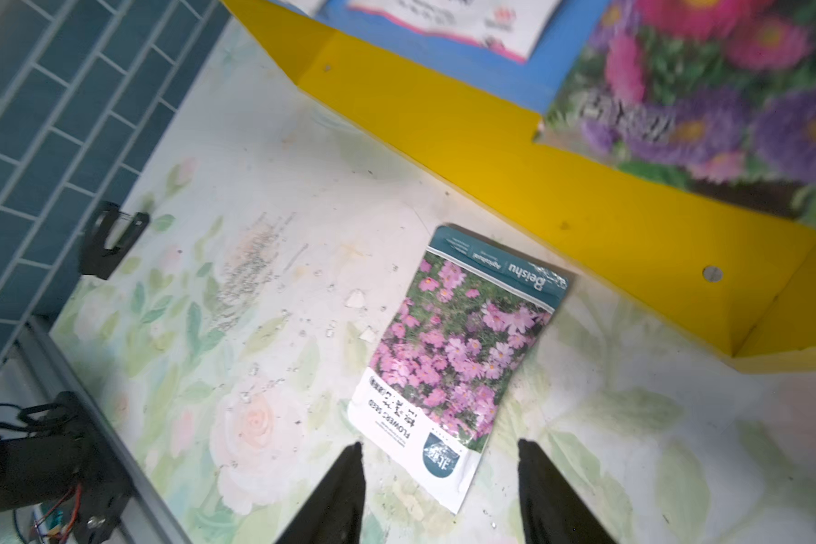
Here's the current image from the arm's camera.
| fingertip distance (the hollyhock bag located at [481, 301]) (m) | 0.154 |
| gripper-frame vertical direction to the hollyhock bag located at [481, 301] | down |
